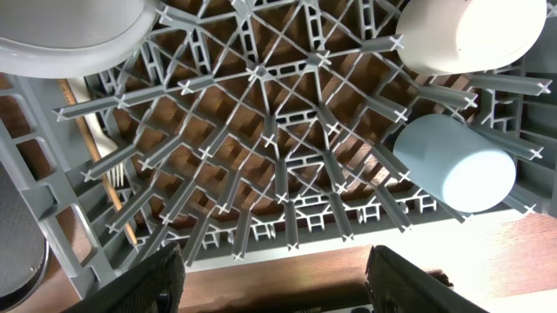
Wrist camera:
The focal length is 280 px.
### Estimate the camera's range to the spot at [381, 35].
approximately 0.277 m

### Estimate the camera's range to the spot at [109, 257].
approximately 0.315 m

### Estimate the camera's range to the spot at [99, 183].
approximately 0.321 m

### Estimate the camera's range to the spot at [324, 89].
approximately 0.299 m

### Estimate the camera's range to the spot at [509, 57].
approximately 0.196 m

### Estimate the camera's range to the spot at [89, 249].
approximately 0.304 m

